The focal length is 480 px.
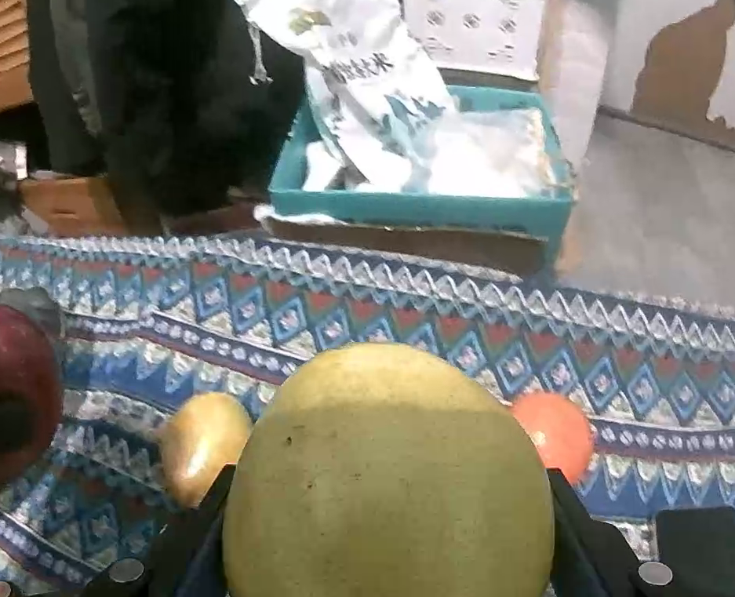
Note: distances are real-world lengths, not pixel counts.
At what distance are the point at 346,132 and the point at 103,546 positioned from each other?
51.8cm

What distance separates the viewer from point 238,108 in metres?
0.664

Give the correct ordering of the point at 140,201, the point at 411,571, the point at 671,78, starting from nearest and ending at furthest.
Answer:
the point at 411,571 < the point at 140,201 < the point at 671,78

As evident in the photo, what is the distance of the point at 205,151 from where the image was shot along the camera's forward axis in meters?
0.746

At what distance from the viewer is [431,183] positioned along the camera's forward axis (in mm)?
558

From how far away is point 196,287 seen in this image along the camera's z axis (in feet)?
1.308

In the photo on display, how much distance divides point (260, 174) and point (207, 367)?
58.3 centimetres

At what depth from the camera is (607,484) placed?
11.47 inches

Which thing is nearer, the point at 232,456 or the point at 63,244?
the point at 232,456

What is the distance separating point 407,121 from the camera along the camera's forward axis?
581 mm

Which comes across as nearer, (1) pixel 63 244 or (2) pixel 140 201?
(1) pixel 63 244

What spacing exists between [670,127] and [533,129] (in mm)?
1319

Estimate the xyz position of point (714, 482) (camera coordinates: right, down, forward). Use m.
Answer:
(0.255, 0.128, 0.269)

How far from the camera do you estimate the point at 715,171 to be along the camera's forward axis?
122.2cm

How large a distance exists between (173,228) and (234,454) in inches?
28.53

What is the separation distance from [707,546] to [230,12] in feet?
2.530

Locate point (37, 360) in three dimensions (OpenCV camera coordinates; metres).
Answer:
(-0.116, 0.018, 0.141)

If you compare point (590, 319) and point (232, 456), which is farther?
point (590, 319)

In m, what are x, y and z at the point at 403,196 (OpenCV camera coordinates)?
(0.039, -0.113, 0.524)

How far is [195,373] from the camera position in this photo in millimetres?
356

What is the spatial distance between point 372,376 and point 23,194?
121.9 cm

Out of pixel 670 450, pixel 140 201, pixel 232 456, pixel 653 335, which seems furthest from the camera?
pixel 140 201

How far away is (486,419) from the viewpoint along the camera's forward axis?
90 mm
